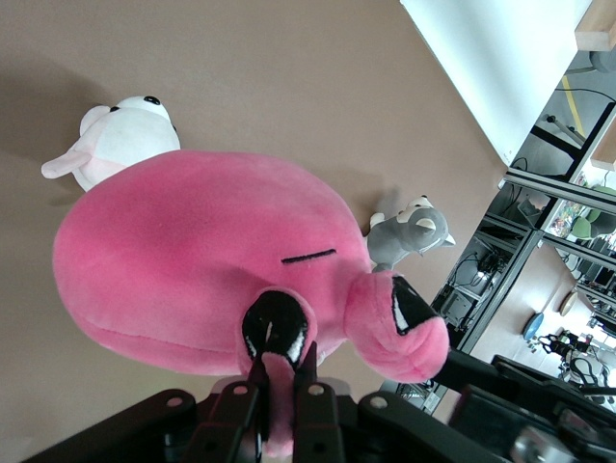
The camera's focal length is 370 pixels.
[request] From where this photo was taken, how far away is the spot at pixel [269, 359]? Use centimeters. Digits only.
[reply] 13.4
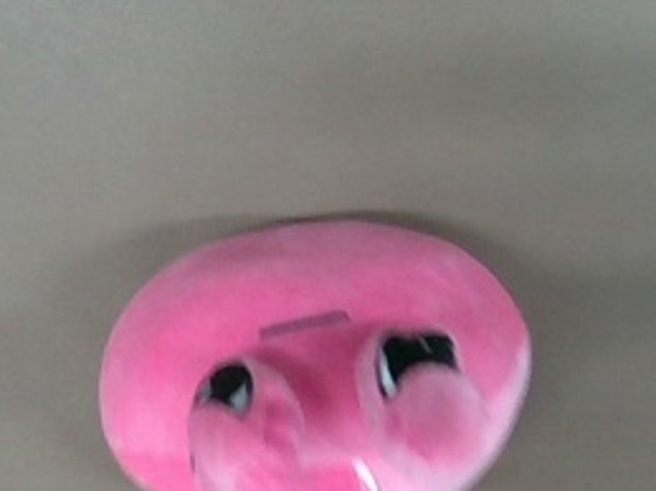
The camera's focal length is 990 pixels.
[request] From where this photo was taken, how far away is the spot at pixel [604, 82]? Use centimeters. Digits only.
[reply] 48.4
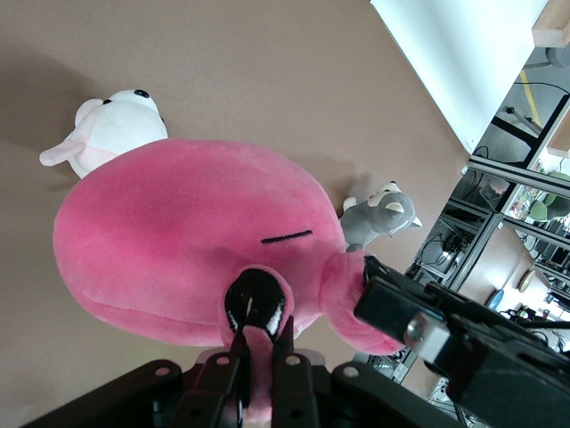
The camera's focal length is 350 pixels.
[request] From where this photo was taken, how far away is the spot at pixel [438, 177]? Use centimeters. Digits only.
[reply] 113.2
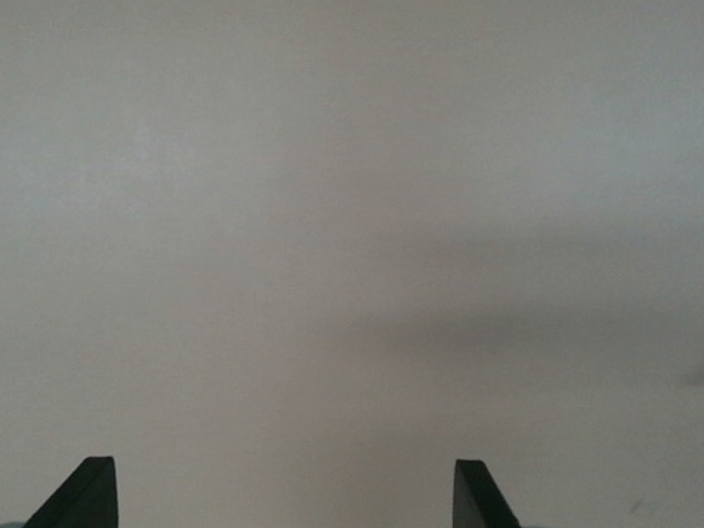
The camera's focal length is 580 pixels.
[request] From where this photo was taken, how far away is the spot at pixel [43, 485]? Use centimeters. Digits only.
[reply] 60.4
